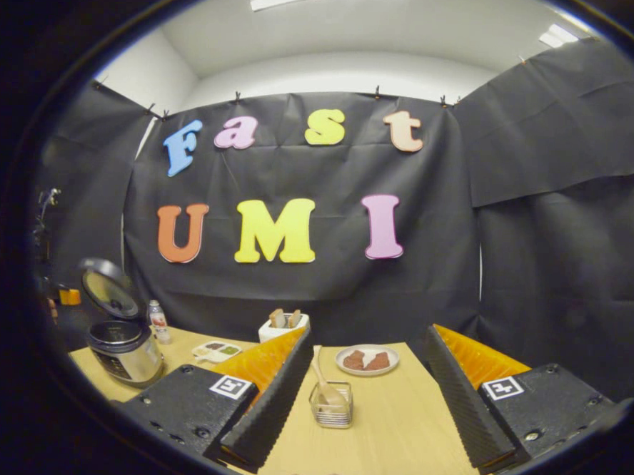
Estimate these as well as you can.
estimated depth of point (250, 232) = 39.0 inches
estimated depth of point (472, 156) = 35.5 inches
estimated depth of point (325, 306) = 36.2 inches
